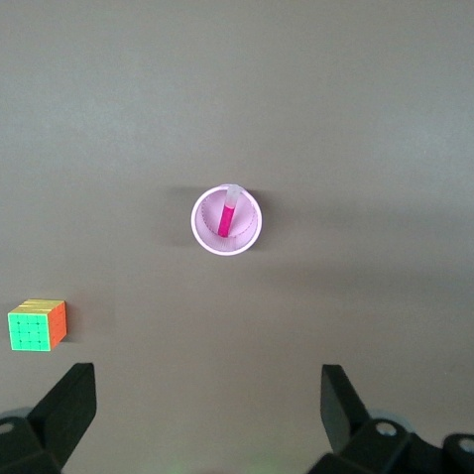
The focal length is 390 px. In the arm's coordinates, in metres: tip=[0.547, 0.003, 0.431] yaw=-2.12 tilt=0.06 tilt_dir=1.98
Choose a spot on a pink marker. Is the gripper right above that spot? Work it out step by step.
Pink marker: at (233, 192)
Where the gripper would land: (233, 254)
Offset right in the picture ≈ 0.001 m
Offset up in the picture ≈ 0.080 m
Picture right, in the arm's axes = (cos(yaw), sin(yaw)) = (cos(-2.12), sin(-2.12)) = (-0.522, -0.853)
Picture up, in the arm's axes = (-sin(yaw), cos(yaw)) = (0.853, -0.522)
Move = offset right * picture right + offset up * picture up = 0.001 * (-0.522, -0.853) + 0.080 * (0.853, -0.522) = (0.068, -0.043) m
Goal = tip + move = (0.547, 0.003) + (0.068, -0.043) = (0.615, -0.040) m
Length of the move = sqrt(0.068^2 + (-0.043)^2) = 0.080 m
Lined up (within 0.02 m)? 0.080 >= 0.02, so no
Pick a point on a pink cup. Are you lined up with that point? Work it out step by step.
Pink cup: at (244, 240)
Where the gripper would land: (233, 254)
Offset right in the picture ≈ 0.014 m
Offset up in the picture ≈ 0.014 m
Picture right, in the arm's axes = (cos(yaw), sin(yaw)) = (cos(-2.12), sin(-2.12)) = (-0.522, -0.853)
Picture up, in the arm's axes = (-sin(yaw), cos(yaw)) = (0.853, -0.522)
Move = offset right * picture right + offset up * picture up = 0.014 * (-0.522, -0.853) + 0.014 * (0.853, -0.522) = (0.005, -0.019) m
Goal = tip + move = (0.547, 0.003) + (0.005, -0.019) = (0.552, -0.016) m
Length of the move = sqrt(0.005^2 + (-0.019)^2) = 0.01965 m
Lined up (within 0.02 m)? 0.01965 < 0.02, so yes
